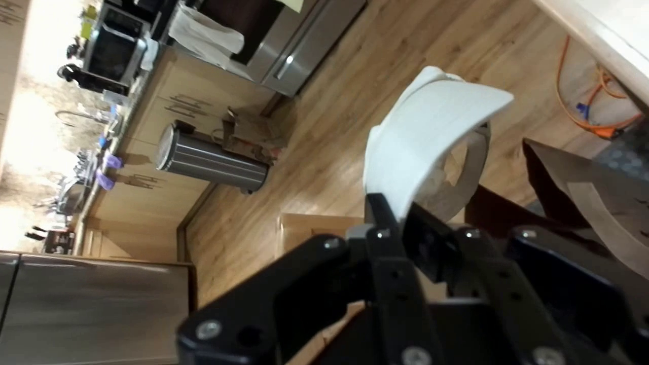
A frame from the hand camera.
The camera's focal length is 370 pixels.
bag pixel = (x=562, y=167)
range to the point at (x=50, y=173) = 283 centimetres
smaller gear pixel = not found
